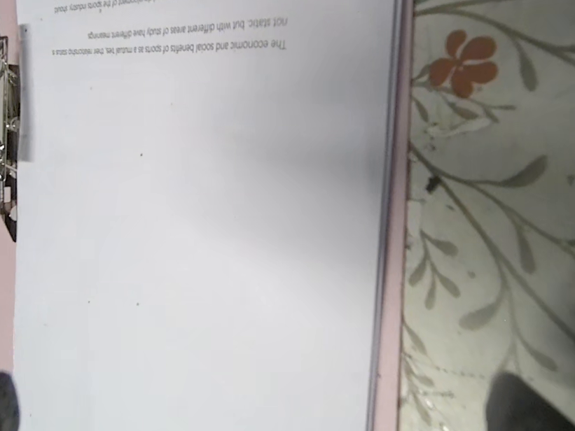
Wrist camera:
the spot at pixel 233,296 range from camera:
17 cm
extra depth of the spot at pixel 18,285 over the spot at pixel 432,411:
13 cm
the spot at pixel 209,177 distance from lens:
17 cm
